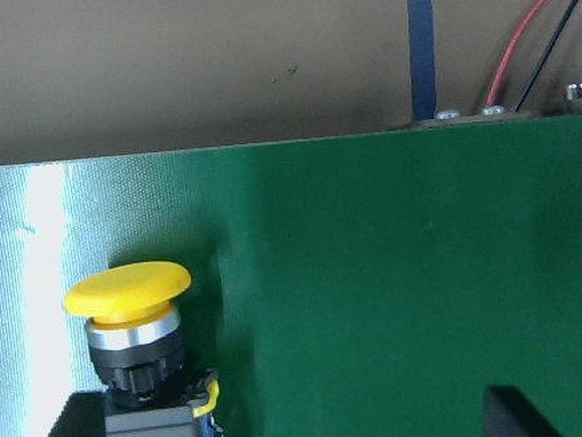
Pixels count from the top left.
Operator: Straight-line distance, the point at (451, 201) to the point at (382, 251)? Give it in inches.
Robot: 1.1 in
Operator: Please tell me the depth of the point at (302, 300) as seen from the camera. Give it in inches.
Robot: 8.3 in
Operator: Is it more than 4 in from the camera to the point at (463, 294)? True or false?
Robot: true
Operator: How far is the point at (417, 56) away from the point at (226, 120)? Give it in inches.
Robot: 3.4 in
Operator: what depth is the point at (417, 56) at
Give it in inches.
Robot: 10.5 in
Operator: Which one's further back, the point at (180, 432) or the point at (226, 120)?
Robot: the point at (226, 120)
